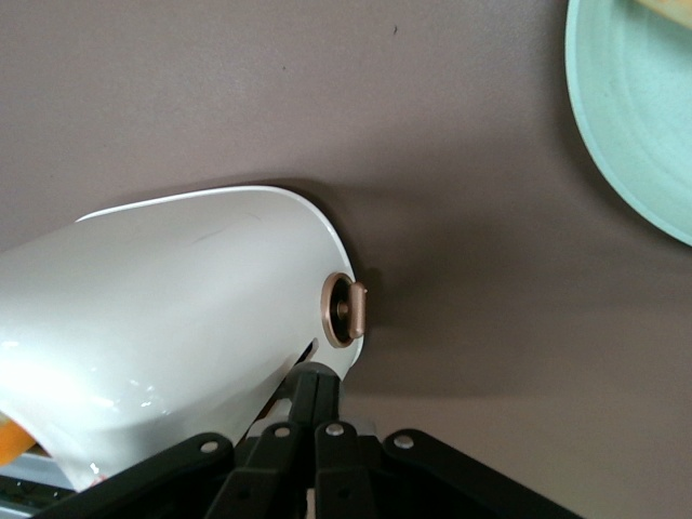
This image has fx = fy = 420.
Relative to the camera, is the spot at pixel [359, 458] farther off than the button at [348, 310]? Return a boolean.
false
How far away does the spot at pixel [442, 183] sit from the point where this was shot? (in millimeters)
217mm
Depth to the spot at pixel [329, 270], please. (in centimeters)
21.0cm
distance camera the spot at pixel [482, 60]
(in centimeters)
18.8cm
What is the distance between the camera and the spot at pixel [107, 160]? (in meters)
0.284m
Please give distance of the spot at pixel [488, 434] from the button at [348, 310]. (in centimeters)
14.5cm
